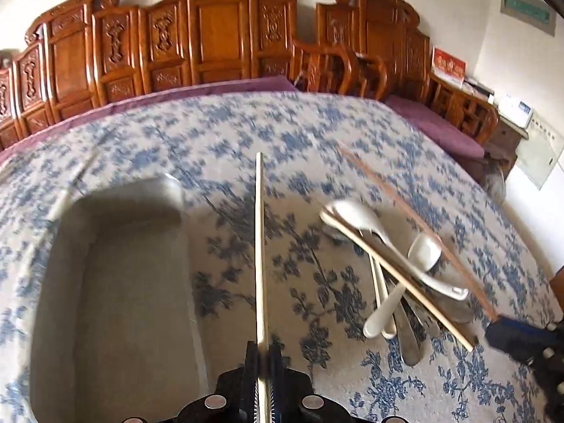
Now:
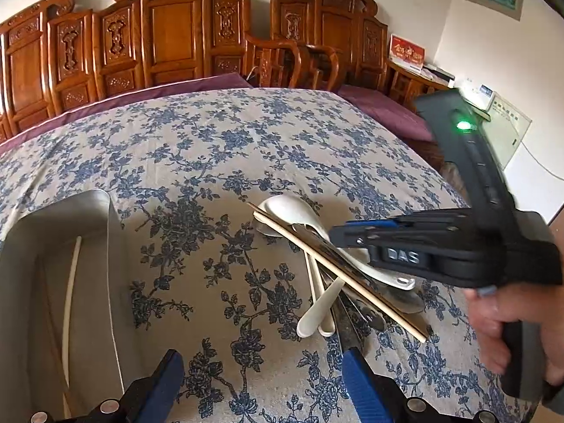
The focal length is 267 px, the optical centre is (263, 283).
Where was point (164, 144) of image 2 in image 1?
[224, 140]
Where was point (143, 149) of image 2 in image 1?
[202, 143]
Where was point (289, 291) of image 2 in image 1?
[355, 293]
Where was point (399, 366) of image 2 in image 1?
[449, 372]
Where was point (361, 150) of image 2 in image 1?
[413, 162]
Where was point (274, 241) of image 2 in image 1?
[339, 244]
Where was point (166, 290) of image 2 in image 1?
[234, 282]
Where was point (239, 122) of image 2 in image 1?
[296, 125]
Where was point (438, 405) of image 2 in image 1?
[479, 412]
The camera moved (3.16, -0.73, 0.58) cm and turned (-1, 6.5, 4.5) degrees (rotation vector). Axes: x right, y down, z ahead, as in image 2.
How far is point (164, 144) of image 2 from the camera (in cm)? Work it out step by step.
Match in image 1: (224, 140)
Lens distortion: too large to triangulate
Depth: about 34.1 cm
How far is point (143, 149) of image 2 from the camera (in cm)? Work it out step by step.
Match in image 1: (202, 143)
Lens distortion: too large to triangulate
Depth: about 33.2 cm
